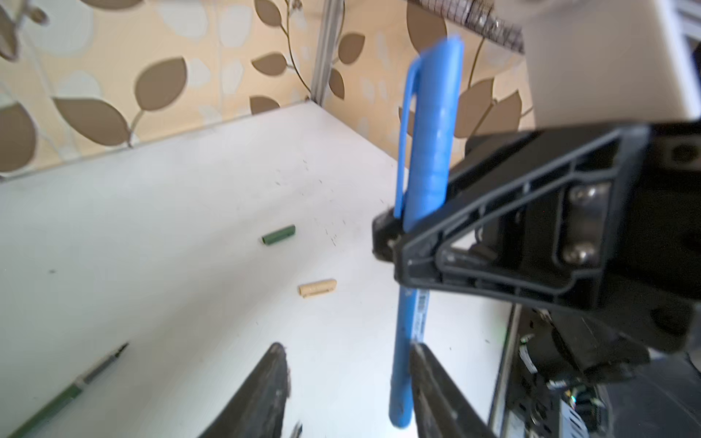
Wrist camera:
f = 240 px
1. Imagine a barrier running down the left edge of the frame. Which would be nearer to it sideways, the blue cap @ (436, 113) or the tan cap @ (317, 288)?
the tan cap
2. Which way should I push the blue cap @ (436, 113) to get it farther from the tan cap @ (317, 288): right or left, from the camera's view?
right
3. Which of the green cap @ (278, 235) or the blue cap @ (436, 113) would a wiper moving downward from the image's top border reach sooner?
the blue cap
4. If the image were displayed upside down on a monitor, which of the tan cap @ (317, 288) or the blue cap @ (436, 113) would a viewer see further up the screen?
the tan cap
